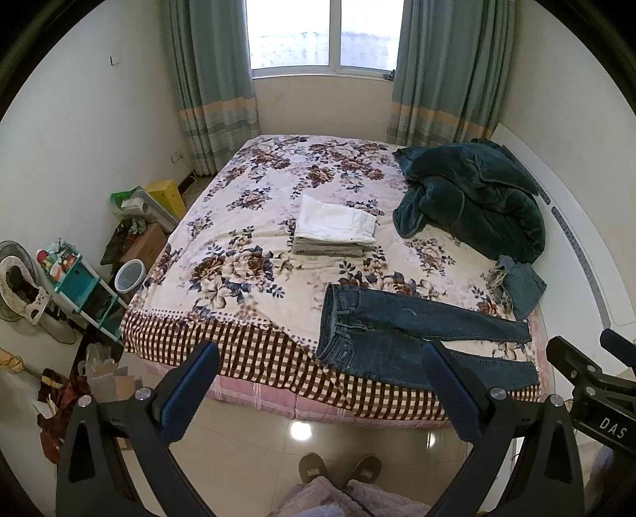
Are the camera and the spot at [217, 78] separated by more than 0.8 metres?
yes
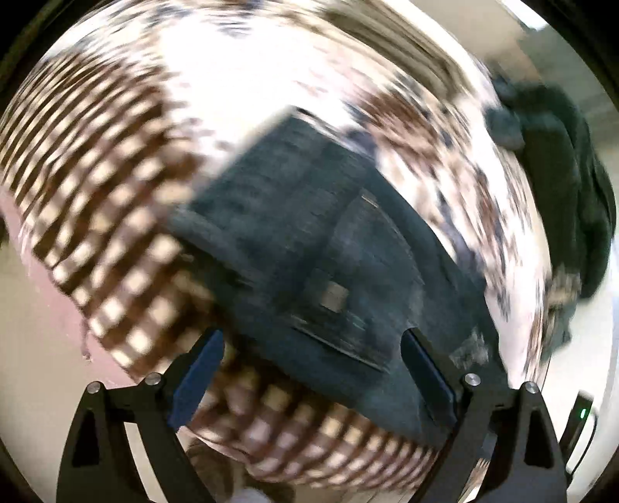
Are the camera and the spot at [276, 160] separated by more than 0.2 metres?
no
